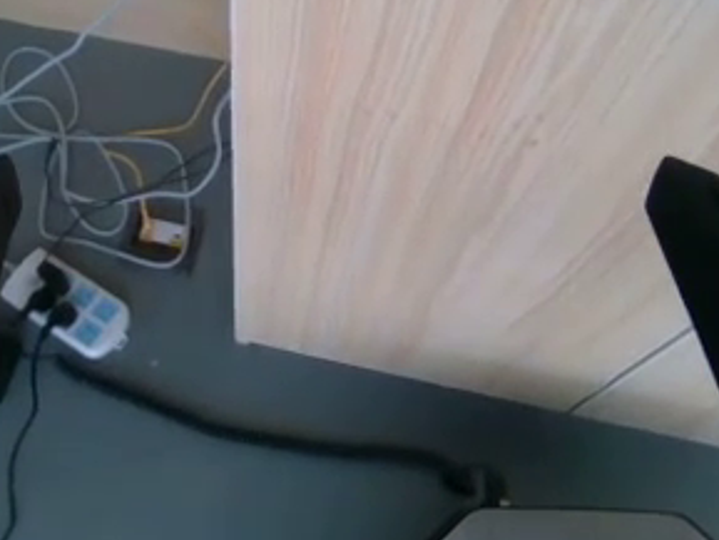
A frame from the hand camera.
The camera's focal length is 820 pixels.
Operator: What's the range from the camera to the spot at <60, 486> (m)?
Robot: I'd estimate 0.983 m.
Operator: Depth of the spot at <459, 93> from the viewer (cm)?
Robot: The camera is 53.4 cm from the spot at <459, 93>.
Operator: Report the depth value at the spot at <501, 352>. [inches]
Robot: About 36.2 in from the camera.
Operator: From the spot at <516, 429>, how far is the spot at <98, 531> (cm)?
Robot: My estimate is 52.5 cm.
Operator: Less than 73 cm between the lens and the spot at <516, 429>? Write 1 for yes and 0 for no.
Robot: 0
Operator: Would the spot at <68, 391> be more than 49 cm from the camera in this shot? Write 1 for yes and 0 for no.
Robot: 1
